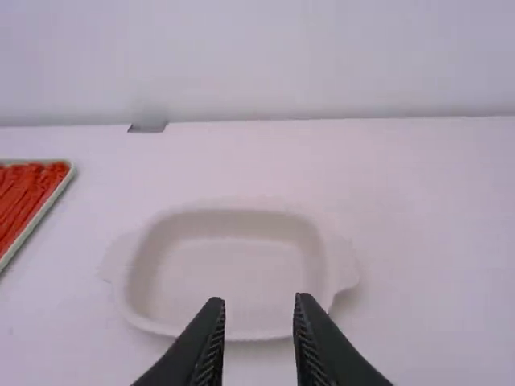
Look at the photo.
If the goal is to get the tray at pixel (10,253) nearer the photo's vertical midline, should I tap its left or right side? Left
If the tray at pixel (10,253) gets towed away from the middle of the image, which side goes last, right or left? Right
